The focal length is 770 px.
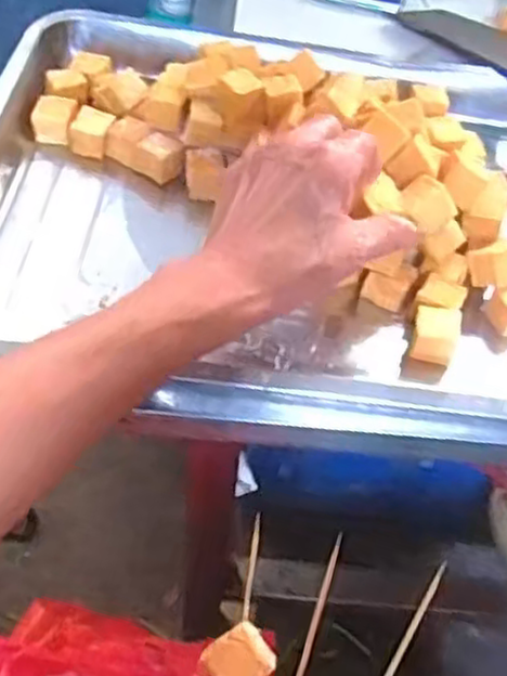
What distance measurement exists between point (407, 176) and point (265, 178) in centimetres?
13.7

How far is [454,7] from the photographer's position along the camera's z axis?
2.345 feet

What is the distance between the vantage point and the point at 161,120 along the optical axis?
0.53 meters

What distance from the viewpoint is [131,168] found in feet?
1.78

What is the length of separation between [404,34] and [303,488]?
48.1 centimetres

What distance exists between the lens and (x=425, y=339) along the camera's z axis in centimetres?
45.8

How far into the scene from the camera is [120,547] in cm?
92.6

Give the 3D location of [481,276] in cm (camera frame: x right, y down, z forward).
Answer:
(14.5, -3.9, 48.7)

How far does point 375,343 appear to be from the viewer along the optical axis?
475 mm

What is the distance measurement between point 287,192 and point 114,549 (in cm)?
66.4

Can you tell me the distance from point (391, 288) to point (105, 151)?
0.742 feet

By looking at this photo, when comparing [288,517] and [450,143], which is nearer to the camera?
[450,143]

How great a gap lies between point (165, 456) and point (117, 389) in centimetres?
64.5

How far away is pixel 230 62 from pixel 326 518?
1.722ft

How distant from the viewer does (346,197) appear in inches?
14.92

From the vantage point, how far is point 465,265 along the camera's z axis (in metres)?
0.49

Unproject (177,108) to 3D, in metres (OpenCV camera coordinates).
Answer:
(-0.053, -0.159, 0.528)

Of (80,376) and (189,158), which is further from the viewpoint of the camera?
(189,158)

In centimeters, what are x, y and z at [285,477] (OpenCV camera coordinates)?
(3.5, 15.3, 86.1)

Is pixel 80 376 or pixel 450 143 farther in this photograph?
pixel 450 143

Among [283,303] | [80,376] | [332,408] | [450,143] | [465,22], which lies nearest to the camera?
[80,376]

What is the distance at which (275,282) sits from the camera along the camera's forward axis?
14.04 inches

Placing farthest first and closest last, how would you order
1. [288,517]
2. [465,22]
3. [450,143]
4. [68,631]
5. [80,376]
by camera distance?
[288,517] → [465,22] → [68,631] → [450,143] → [80,376]
